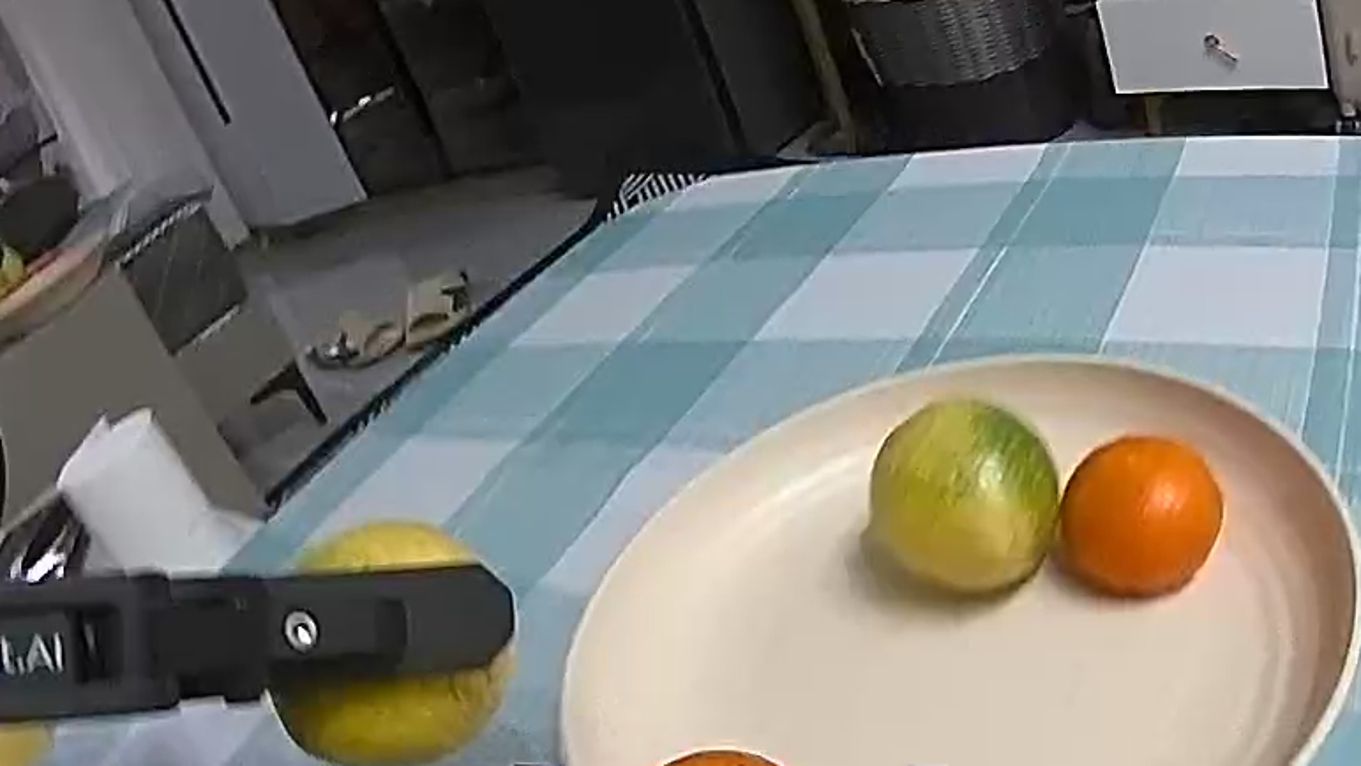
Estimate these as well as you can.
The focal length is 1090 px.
> Starting from the yellow-green fruit located at column 966, row 482, which way in the image do you go to reach the plate located at column 1114, row 738: up or down?
down
> For grasp planning: is the width of the yellow-green fruit located at column 966, row 482 less than 4.1 inches? Return a boolean.
True
> Should the yellow-green fruit located at column 966, row 482 be moved right or left so that it lands in the horizontal middle of the photo?
left
